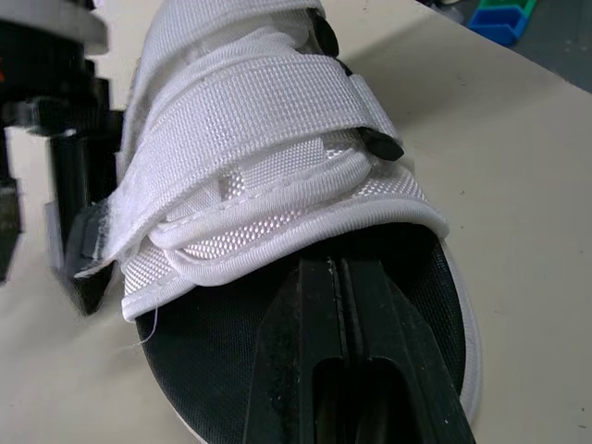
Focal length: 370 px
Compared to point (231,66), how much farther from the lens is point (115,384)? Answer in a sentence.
It's 3.1 centimetres farther away.
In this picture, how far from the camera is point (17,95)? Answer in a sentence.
It's 11.4 centimetres away.
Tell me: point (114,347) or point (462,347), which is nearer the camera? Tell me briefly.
Point (462,347).
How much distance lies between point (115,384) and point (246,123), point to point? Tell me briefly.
Roughly 10.7 centimetres in a straight line.
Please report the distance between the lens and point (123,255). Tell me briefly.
11.2 centimetres from the camera.
